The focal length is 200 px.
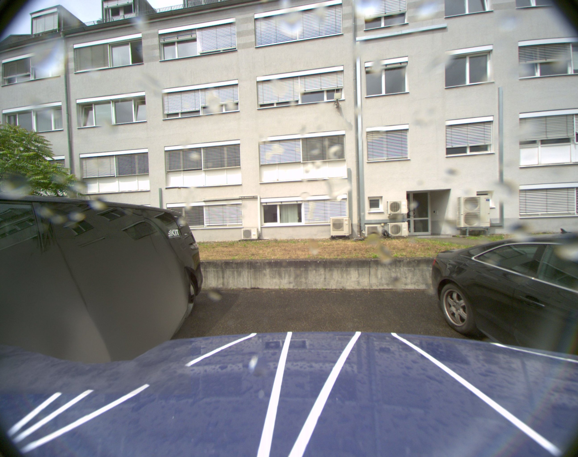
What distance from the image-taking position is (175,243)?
3.41 metres

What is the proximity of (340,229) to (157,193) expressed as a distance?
9793 millimetres

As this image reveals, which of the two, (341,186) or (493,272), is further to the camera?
(341,186)

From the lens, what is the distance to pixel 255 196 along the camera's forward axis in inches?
404

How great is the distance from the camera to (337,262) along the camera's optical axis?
5.09 meters

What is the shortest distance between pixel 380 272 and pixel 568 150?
11.6 meters

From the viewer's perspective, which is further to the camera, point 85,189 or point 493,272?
point 85,189

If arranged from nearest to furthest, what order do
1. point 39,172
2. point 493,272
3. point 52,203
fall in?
1. point 493,272
2. point 39,172
3. point 52,203

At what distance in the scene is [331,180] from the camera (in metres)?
9.84

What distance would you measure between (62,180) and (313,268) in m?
11.6

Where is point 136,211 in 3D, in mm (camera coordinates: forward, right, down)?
(11259, -8506, -1065)

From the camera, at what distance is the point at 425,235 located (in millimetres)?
10850

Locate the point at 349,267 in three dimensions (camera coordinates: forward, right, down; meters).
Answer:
(4.47, 1.31, 0.81)

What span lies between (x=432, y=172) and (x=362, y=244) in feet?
15.3

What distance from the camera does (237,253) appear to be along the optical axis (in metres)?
7.38

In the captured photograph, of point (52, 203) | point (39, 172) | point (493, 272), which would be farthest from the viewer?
point (52, 203)

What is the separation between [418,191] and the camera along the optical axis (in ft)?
30.4

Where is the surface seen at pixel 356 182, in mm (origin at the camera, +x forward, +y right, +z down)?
(9622, 3124, -2268)

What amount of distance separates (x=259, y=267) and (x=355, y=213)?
6.43 meters

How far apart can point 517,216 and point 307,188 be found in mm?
9179

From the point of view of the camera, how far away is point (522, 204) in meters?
8.82

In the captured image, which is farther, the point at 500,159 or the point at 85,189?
the point at 85,189

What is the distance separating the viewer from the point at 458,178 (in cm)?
903
